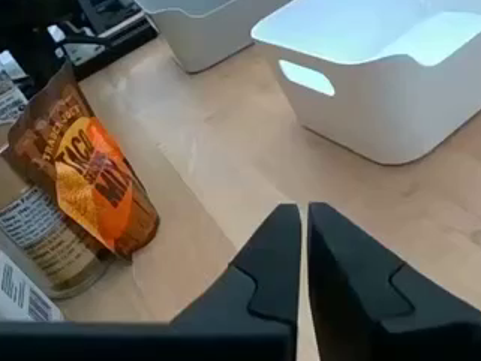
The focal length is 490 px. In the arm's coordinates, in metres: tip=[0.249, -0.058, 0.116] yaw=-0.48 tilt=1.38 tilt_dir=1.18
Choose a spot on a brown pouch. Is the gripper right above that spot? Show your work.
Brown pouch: at (66, 152)
Going straight down, the gripper lands: below the picture
Gap right in the picture ≈ -0.154 m
Gap up in the picture ≈ 0.167 m
Picture right, in the arm's axes = (cos(yaw), sin(yaw)) = (cos(-0.48), sin(-0.48)) = (0.887, -0.462)
Picture up, in the arm's axes = (-sin(yaw), cos(yaw)) = (0.462, 0.887)
Move = gap right × picture right + gap up × picture up = -0.154 × (0.887, -0.462) + 0.167 × (0.462, 0.887) = (-0.059, 0.219) m
Target = tip + move = (0.249, -0.058) + (-0.059, 0.219) = (0.190, 0.161) m
Length of the move = √((-0.059)² + 0.219²) = 0.227 m
Lined up (within 0.02 m)? 0.227 ≥ 0.02, so no
